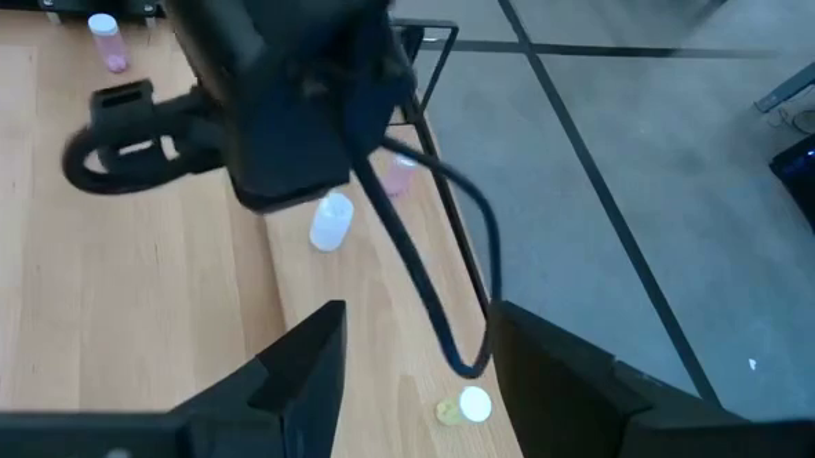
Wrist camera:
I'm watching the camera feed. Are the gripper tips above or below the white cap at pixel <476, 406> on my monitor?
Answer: Above
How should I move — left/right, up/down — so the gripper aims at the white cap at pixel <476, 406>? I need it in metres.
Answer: Right 0.072 m, down 0.187 m
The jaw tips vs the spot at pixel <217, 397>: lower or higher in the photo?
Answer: Higher
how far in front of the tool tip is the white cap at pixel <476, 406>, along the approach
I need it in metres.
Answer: 0.184 m
